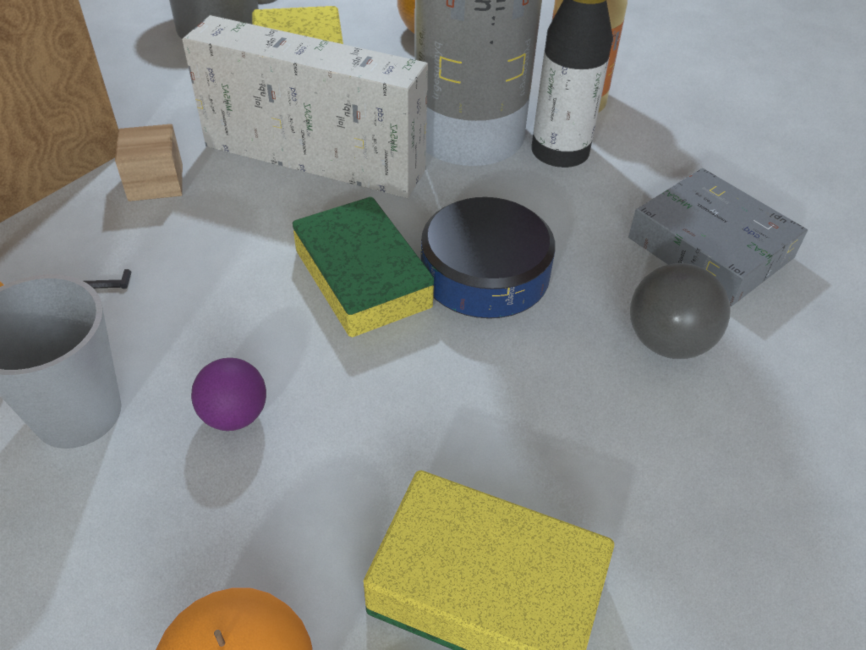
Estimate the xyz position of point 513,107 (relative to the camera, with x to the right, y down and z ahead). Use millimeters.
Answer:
(59, -159, 591)

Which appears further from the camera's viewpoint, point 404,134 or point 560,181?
point 560,181

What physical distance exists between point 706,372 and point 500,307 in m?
0.13

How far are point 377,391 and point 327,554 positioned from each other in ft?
0.34

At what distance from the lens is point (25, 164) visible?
1.823 feet

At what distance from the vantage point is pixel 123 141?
565mm

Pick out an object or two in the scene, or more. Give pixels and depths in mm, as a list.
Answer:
- sponge (485, 571): 363 mm
- can (488, 256): 498 mm

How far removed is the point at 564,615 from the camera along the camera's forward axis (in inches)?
13.78

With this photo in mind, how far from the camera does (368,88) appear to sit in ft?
1.75

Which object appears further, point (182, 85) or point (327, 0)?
point (327, 0)

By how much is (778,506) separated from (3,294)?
416mm

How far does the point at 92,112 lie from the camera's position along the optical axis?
1.900 feet

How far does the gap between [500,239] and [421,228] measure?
0.256 ft

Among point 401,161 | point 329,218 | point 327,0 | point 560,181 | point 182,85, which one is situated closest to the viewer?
point 329,218

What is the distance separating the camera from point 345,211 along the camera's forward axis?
53.7 cm

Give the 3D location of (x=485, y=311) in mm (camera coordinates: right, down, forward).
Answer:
(33, -8, 502)

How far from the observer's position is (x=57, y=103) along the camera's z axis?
554 millimetres

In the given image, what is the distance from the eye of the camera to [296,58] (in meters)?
0.54
